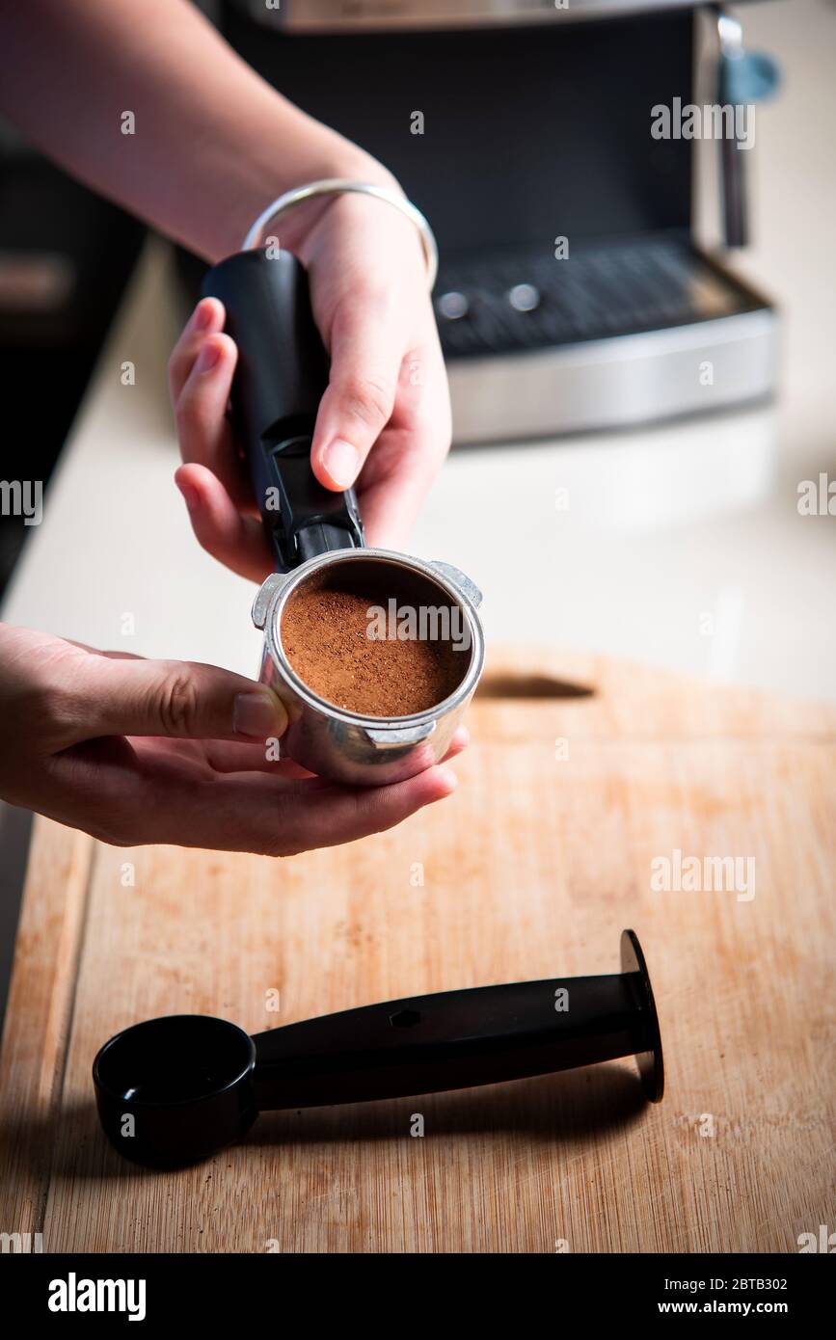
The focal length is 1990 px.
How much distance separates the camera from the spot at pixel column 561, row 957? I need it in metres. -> Roughly 0.640m from the viewpoint.
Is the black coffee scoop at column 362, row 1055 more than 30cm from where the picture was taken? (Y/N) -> Y
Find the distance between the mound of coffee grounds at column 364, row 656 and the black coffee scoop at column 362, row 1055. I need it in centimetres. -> About 12.0cm.
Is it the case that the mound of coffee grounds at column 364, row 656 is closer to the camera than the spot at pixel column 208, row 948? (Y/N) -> Y
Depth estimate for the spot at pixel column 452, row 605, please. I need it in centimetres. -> 54.3cm from the camera.
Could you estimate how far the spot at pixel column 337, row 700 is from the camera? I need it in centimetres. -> I'd estimate 52.5cm.
